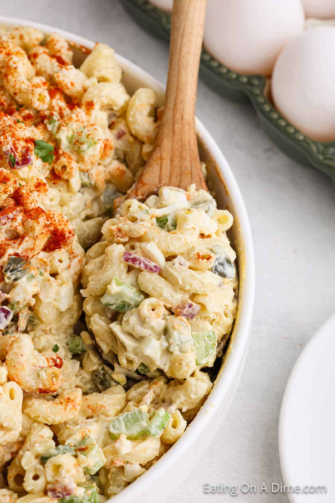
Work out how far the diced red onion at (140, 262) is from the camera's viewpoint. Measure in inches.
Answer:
13.3 in
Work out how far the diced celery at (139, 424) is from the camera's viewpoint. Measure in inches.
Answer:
12.5 in
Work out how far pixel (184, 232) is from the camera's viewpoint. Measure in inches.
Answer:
13.5 in
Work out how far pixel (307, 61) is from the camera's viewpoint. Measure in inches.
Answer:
16.7 in
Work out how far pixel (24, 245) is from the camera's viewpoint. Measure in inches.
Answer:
13.5 in
